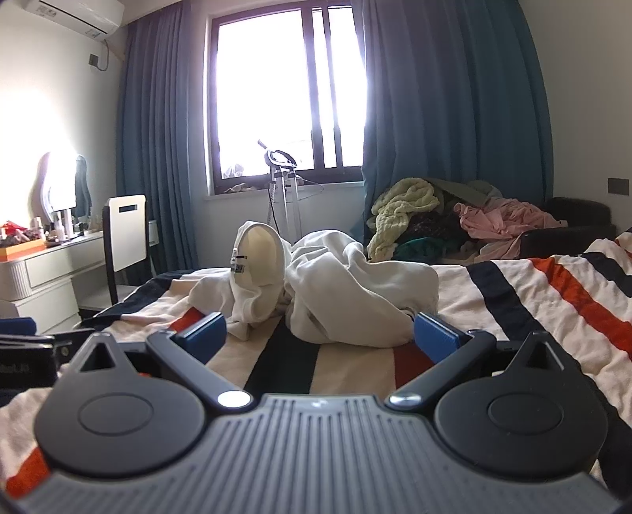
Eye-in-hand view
what is the distance from camera to the point at (455,290) minus the distance to the point at (385,365)
1. 308 mm
2. 113 mm
3. 186 mm
4. 509 mm
Answer: 3
How far away from the viewer does the point at (289,387) sit?
1. 238 mm
2. 358 mm
Answer: 2
Give me the depth of the point at (85,128).
1. 2402 mm
2. 1393 mm
3. 4143 mm
4. 808 mm
Answer: 2
How far does the point at (520,239) lie from the point of view of this shot?
1. 656 mm
2. 1064 mm
Answer: 2
